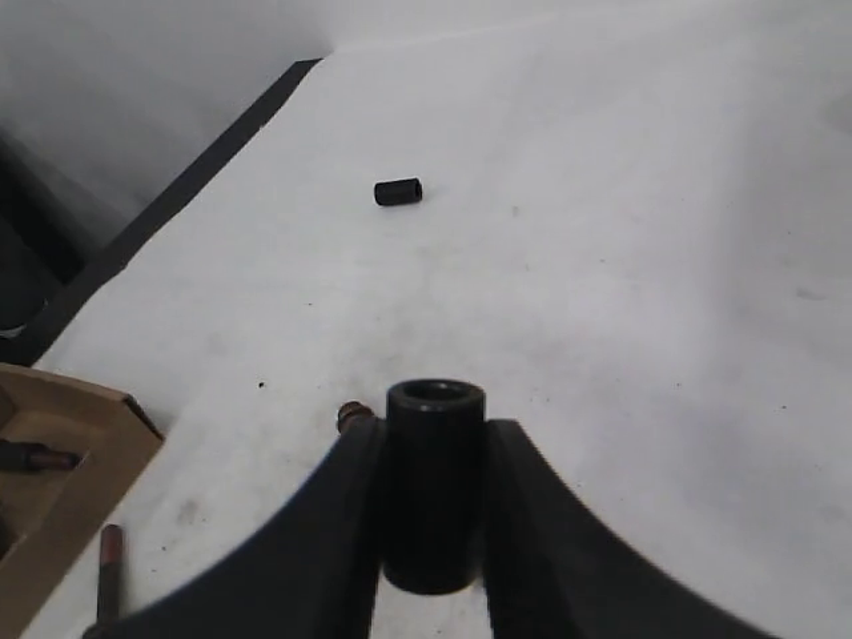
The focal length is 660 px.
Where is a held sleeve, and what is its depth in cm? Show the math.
Location: (433, 499)
Endpoints: (429, 594), (438, 379)
Apparent span = √((438 - 429)² + (594 - 379)²) = 215 px
Actual span ≈ 3.6 cm
Distance = focal length · actual span / apparent span = 660 · 3.6 / 215 = 11.1 cm
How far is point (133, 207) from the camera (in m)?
1.187
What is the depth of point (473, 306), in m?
0.391
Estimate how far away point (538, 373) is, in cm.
33.8
